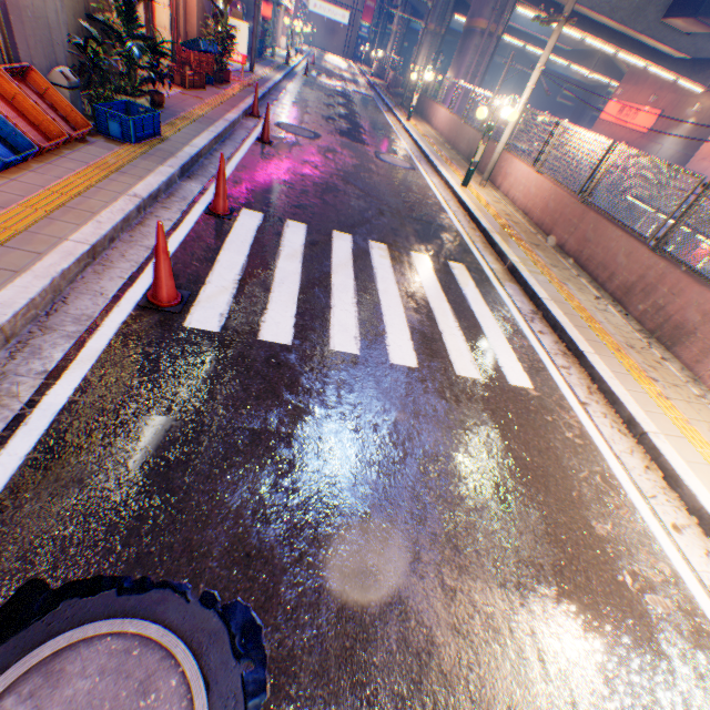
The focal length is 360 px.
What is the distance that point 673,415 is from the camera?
14.6ft

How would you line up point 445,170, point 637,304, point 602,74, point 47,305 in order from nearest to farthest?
point 47,305, point 637,304, point 445,170, point 602,74

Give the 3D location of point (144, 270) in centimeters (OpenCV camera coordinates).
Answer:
(-235, -95, 397)

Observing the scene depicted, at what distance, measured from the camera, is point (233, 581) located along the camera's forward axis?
2.09 metres

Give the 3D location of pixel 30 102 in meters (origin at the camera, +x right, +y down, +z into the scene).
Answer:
(-4.34, -3.38, 4.75)

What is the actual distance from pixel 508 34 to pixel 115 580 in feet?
146

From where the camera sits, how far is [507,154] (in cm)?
1157

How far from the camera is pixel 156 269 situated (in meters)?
3.41

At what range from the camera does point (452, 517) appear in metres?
2.80

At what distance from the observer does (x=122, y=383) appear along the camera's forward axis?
285 centimetres

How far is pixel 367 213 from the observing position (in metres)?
7.36

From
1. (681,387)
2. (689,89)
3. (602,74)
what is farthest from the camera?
(602,74)

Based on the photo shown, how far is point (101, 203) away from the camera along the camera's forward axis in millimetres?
4340

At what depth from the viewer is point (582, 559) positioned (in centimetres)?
285

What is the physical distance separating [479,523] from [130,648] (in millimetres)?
2368

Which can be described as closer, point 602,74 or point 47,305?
point 47,305

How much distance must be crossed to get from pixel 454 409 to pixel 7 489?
3.50 metres

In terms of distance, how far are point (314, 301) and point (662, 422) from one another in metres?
4.48

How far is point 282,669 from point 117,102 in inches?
326

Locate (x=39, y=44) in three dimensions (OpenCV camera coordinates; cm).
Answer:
(-474, -466, 533)

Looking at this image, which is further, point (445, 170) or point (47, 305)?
point (445, 170)

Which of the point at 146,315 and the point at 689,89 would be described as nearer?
the point at 146,315

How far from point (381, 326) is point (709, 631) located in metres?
3.84
